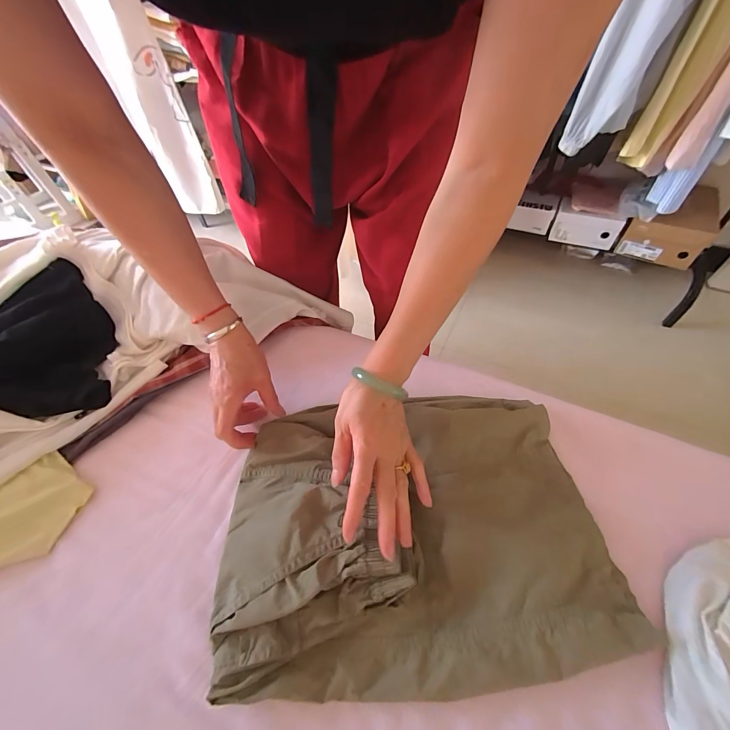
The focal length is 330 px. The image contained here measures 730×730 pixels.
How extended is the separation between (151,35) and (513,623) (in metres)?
1.72

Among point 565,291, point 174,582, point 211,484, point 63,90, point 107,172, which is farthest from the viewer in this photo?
point 565,291

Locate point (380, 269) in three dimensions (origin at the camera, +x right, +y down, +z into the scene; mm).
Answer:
(24, -150, 515)

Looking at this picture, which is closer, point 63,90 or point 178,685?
point 63,90

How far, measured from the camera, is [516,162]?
247 millimetres

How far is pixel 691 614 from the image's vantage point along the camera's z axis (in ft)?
0.92

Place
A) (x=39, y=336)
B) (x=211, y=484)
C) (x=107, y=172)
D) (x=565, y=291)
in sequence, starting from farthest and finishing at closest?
(x=565, y=291) → (x=39, y=336) → (x=211, y=484) → (x=107, y=172)

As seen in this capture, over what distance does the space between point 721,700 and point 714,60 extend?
104.9 centimetres

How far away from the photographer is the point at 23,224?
1.77 meters

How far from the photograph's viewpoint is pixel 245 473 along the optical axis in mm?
383

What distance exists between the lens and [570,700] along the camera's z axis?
26.5 centimetres

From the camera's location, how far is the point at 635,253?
107.1 cm

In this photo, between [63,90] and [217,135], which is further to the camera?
[217,135]

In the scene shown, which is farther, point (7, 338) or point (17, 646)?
point (7, 338)

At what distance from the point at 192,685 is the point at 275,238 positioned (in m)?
0.55

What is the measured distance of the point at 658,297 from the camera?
118.8cm

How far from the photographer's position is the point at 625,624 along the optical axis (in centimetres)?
27.9

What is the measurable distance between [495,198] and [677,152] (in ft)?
2.85

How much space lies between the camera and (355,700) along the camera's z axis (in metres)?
0.27

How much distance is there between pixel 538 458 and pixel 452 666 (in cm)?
21.7

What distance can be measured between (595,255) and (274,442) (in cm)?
151.1

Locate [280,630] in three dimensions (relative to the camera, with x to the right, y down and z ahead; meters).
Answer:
(-0.074, 0.230, 0.283)

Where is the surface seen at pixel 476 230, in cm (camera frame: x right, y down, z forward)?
(9.6, -11.6, 28.1)
